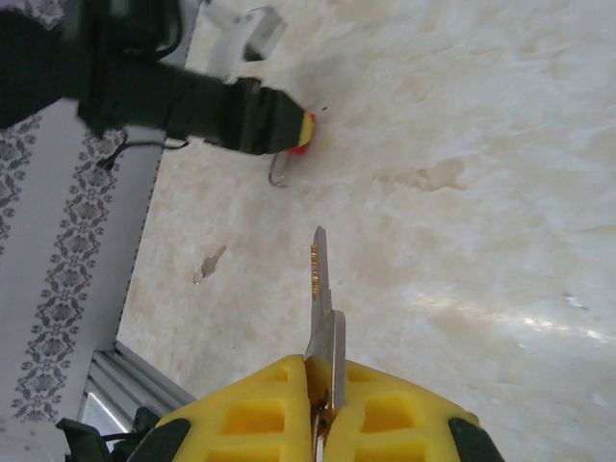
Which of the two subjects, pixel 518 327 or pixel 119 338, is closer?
pixel 518 327

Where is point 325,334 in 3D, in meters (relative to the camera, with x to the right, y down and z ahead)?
(0.004, 0.021, 0.081)

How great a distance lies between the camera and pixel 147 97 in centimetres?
28.8

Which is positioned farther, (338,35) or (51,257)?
(51,257)

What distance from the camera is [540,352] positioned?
23.4cm

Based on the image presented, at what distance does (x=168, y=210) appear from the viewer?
60.0 centimetres

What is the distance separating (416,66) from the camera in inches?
13.44

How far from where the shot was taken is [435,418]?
6.3 cm

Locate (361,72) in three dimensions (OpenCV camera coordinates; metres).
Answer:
(0.054, -0.165, 0.384)

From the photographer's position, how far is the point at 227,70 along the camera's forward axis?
0.33 metres

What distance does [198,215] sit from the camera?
21.12 inches

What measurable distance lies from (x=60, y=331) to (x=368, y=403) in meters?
0.73

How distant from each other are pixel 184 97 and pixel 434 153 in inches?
8.26

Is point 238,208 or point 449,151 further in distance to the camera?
point 238,208

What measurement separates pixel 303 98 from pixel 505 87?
22.3 centimetres

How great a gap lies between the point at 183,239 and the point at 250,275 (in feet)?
0.56

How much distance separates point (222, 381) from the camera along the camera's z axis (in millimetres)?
428
